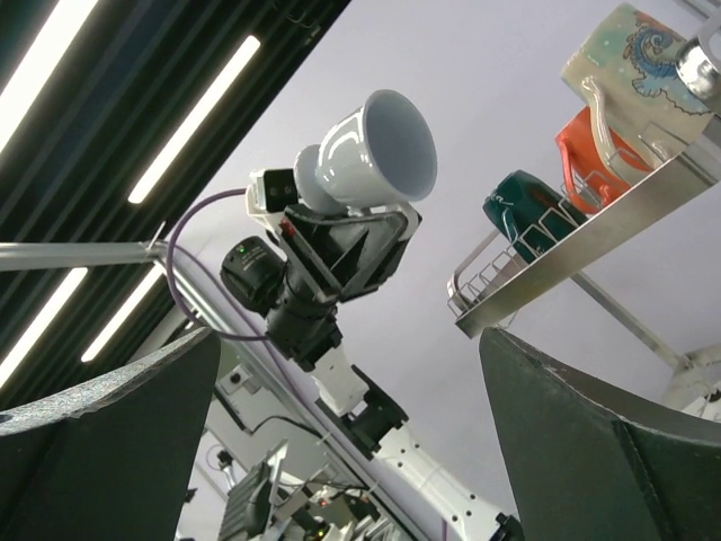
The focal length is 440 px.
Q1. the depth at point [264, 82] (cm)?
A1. Close to 270.7 centimetres.

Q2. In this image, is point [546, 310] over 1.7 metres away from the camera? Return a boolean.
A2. false

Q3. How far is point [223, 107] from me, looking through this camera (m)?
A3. Around 2.604 metres.

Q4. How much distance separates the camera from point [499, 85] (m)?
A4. About 0.796 metres from the camera.

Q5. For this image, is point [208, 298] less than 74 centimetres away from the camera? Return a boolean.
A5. false

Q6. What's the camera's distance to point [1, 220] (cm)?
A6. I'd say 203.0 centimetres.

